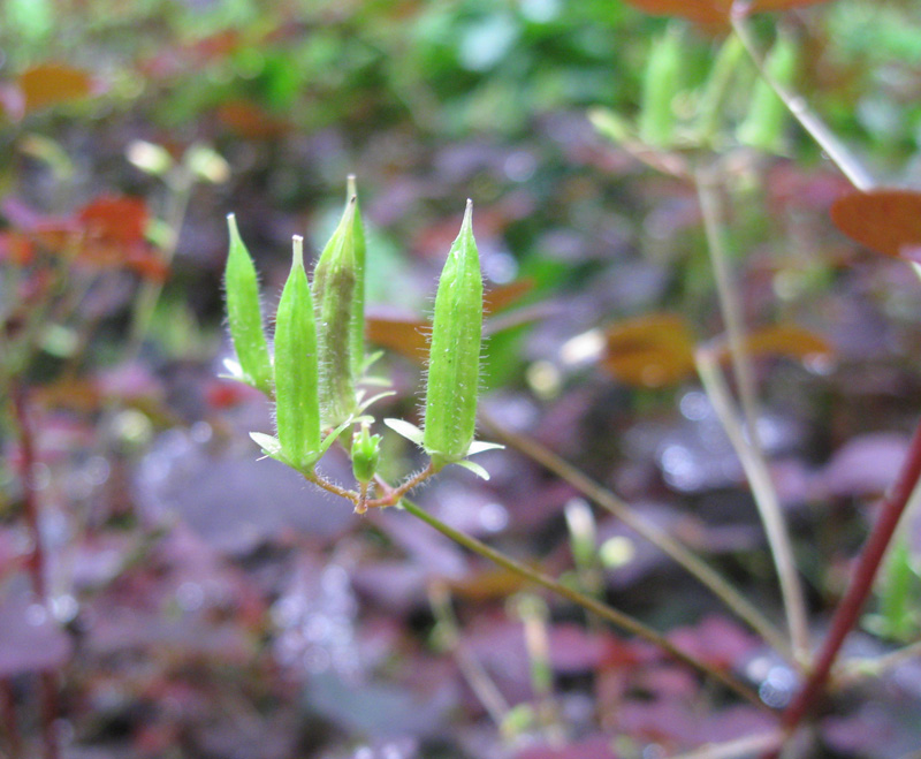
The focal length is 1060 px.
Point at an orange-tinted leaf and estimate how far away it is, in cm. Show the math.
Location: (784, 343)
Edge pixels: (720, 346), (830, 346)
Size in the image = 830 - 720 = 110 px
True size ~ 1.2 cm
Distance = focal length * true size / size in the image = 1060 * 1.2 / 110 = 11.6 cm
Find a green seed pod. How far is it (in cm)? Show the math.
Location: (455, 353)
Edge pixels: (439, 468), (469, 200)
Size in the image = sqrt((469 - 439)**2 + (468 - 200)**2) = 270 px
True size ~ 1.4 cm
Distance = focal length * true size / size in the image = 1060 * 1.4 / 270 = 5.5 cm
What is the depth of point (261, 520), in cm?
9.5
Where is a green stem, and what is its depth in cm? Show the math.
Location: (584, 602)
Edge pixels: (401, 502), (763, 706)
Size in the image = sqrt((763 - 401)**2 + (706 - 502)**2) = 416 px
True size ~ 2.4 cm
Distance = focal length * true size / size in the image = 1060 * 2.4 / 416 = 6.1 cm
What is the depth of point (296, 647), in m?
0.120
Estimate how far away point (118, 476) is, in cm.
16.0
